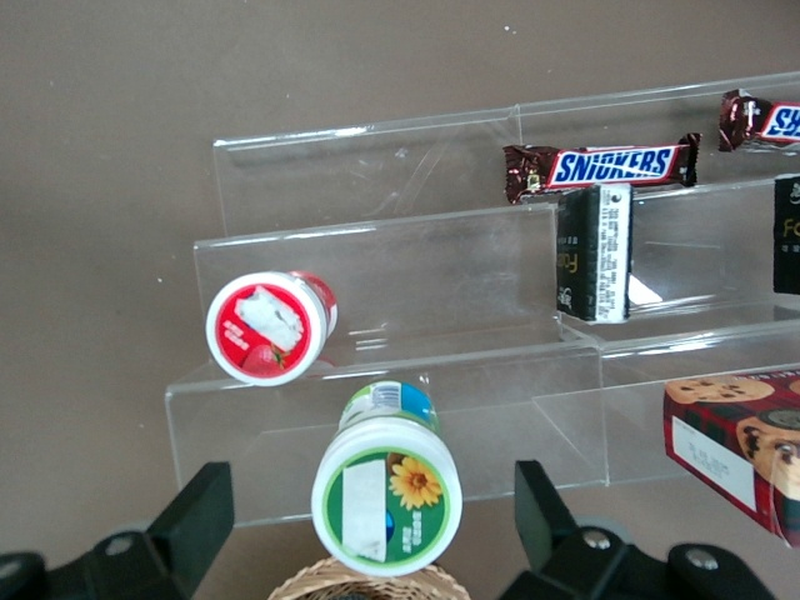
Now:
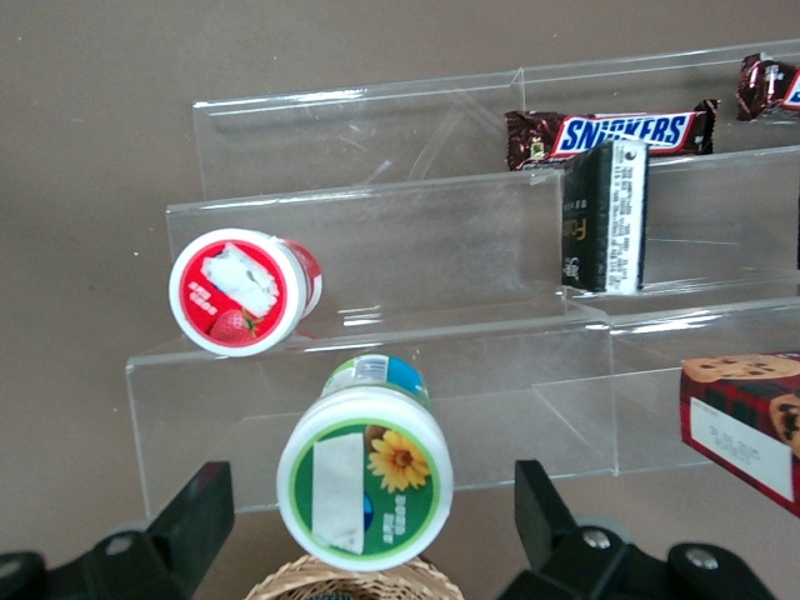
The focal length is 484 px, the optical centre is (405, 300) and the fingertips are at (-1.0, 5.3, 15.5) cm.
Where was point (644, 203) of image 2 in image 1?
[629, 240]
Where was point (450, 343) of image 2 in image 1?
[456, 369]
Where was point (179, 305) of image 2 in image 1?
[215, 342]
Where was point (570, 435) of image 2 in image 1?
[566, 449]
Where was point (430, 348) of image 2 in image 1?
[438, 374]
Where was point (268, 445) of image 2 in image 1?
[292, 462]
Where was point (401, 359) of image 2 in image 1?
[412, 384]
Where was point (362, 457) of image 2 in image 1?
[384, 480]
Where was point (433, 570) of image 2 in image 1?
[441, 572]
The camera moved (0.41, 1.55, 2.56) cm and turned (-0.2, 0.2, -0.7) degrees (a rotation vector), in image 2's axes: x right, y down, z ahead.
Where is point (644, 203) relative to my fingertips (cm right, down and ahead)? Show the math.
In image 1: (629, 240)
Lens distortion: small
Without the rotation = (629, 240) rotated by (0.2, -0.2, 0.7) degrees = (628, 241)
Parallax in y = 241 - 203 = 38 px
Pixels from centre = 241 - 300 = -59 px
Depth = (focal length · move down - pixels from centre · move ahead) / parallax = (484 · 1.55 - (-59) · 2.56) / 38 = (750.2 - (-151.04)) / 38 = 901.24 / 38 = 23.7 cm
Right of the camera = (x - centre x) · depth / focal length = (644 - 405) · 23.7 / 484 = 11.7 cm
Down from the camera = (y - centre y) · depth / focal length = (203 - 300) · 23.7 / 484 = -4.7 cm
From the fingertips = (right, down, depth) - fingertips = (11.7, -4.7, 23.7) - (-1.0, 5.3, 15.5) = (12.7, -10.0, 8.2) cm
Is that point where the fingertips would close? no
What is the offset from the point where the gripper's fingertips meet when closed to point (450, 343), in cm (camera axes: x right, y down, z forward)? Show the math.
In image 1: (456, 369)
Lens distortion: small
Without the rotation = (456, 369) rotated by (0.2, -0.2, 0.7) degrees = (453, 368)
Parallax in y = 368 - 343 = 25 px
Pixels from centre = 368 - 300 = 68 px
Depth = (focal length · move down - pixels from centre · move ahead) / parallax = (484 · 1.55 - 68 · 2.56) / 25 = (750.2 - 174.08) / 25 = 576.12 / 25 = 23.0 cm
Right of the camera = (x - centre x) · depth / focal length = (450 - 405) · 23.0 / 484 = 2.1 cm
Down from the camera = (y - centre y) · depth / focal length = (343 - 300) · 23.0 / 484 = 2.0 cm
From the fingertips = (right, down, depth) - fingertips = (2.1, 2.0, 23.0) - (-1.0, 5.3, 15.5) = (3.1, -3.3, 7.5) cm
Is that point where the fingertips would close? no
